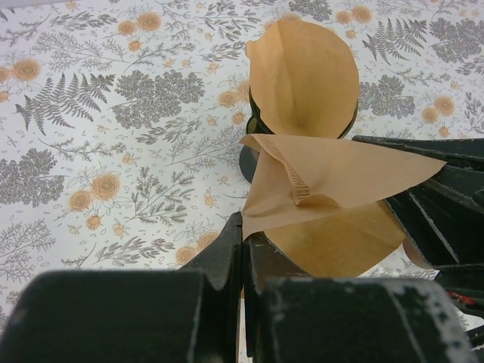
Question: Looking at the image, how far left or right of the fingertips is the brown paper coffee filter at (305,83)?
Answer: 6.2cm right, approximately.

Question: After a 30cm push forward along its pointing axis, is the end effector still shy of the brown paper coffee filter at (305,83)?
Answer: No.

